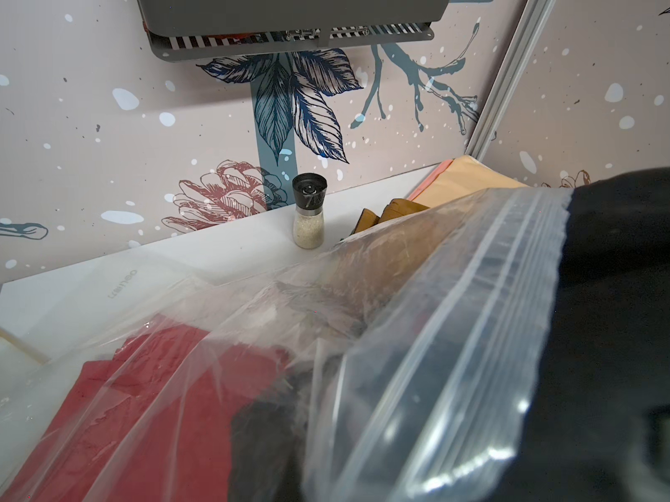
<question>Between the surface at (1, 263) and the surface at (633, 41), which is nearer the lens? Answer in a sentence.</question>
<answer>For the surface at (633, 41) versus the surface at (1, 263), closer to the camera is the surface at (1, 263).</answer>
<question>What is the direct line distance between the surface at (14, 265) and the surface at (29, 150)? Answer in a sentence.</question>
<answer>The segment joining the surface at (14, 265) and the surface at (29, 150) has a length of 8.4 inches.</answer>
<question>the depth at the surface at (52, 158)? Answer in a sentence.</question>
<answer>Measured from the camera, the surface at (52, 158) is 16.3 inches away.</answer>
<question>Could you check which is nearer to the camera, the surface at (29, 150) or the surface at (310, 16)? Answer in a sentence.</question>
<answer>For the surface at (29, 150) versus the surface at (310, 16), closer to the camera is the surface at (310, 16).</answer>
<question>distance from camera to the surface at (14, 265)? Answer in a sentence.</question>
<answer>From the lens, the surface at (14, 265) is about 18.5 inches away.</answer>
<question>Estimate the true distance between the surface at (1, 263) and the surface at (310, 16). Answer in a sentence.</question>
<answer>As the crow flies, the surface at (1, 263) to the surface at (310, 16) is 25.1 inches.</answer>
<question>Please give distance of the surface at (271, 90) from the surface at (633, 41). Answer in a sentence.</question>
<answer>The segment joining the surface at (271, 90) and the surface at (633, 41) has a length of 27.3 inches.</answer>
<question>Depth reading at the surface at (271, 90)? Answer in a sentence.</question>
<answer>The picture puts the surface at (271, 90) at a depth of 20.8 inches.</answer>
